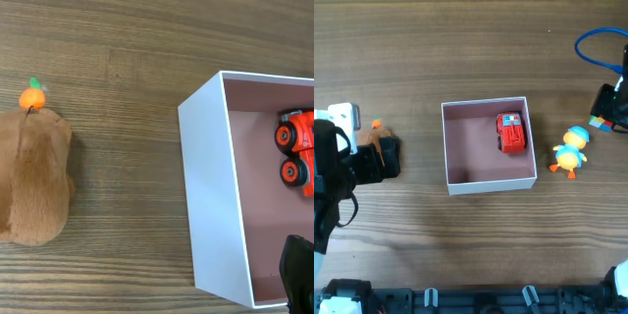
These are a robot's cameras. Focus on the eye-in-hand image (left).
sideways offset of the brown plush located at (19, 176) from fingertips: left 7.3 cm
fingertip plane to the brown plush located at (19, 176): 10.9 cm
